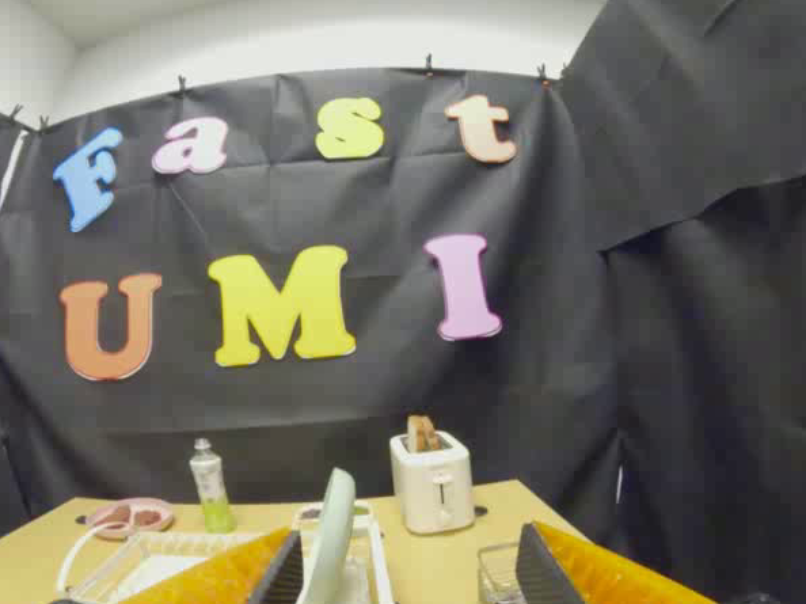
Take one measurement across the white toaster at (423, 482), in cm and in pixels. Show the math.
Actual size ≈ 13.4 cm
Endpoints: (393, 486), (470, 478)
Size in pixels = √((470 − 393)² + (486 − 478)²) = 77 px
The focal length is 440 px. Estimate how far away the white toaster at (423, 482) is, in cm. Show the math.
Distance from the camera = focal length × actual size ÷ size in pixels = 440 × 13.4 ÷ 77 = 76.6 cm
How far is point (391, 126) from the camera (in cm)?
106.0
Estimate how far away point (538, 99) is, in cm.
110.3
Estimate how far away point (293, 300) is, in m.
1.028
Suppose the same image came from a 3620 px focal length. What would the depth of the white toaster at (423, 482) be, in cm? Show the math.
Distance from the camera = focal length × actual size ÷ size in pixels = 3620 × 13.4 ÷ 77 = 630.0 cm
